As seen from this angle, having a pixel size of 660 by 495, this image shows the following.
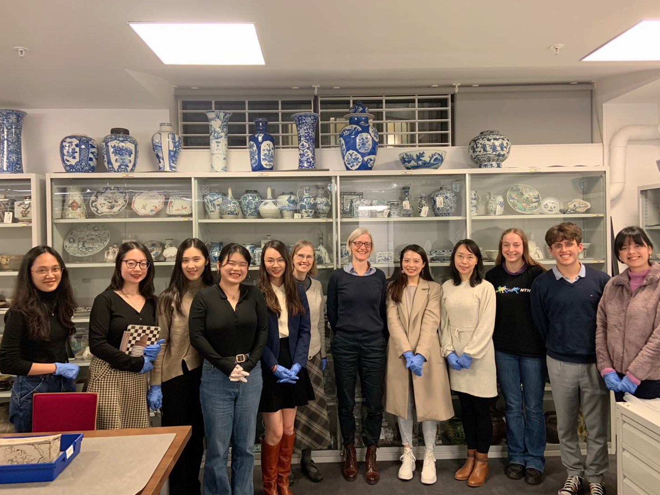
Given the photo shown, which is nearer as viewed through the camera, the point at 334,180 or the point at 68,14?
the point at 68,14

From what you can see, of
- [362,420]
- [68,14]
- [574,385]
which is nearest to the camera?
[68,14]

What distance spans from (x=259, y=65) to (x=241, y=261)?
1474 mm

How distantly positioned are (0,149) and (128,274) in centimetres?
200

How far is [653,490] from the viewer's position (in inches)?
80.5

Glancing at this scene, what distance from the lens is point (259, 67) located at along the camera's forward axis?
305 centimetres

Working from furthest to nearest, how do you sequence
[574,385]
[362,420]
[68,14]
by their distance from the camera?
[362,420], [574,385], [68,14]

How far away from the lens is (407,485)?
9.57 ft

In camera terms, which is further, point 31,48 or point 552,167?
point 552,167

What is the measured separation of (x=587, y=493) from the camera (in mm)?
2747

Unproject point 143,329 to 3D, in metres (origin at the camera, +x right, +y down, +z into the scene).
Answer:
(-0.95, 0.42, 2.28)

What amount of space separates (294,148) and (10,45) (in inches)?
76.9

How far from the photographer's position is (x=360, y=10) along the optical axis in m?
2.25

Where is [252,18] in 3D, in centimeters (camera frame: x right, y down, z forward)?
(-41, -120, 233)

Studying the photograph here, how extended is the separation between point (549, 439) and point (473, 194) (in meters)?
1.93

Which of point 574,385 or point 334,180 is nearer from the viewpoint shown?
point 574,385

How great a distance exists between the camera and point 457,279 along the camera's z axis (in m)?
2.93

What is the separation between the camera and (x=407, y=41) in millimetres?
2645

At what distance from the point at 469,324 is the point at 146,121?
2.96 metres

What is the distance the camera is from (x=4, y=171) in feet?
11.0

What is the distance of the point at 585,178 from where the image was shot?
3.49 meters

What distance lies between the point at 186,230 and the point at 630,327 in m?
3.08

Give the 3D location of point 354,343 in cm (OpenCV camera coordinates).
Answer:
(16, 62, 290)
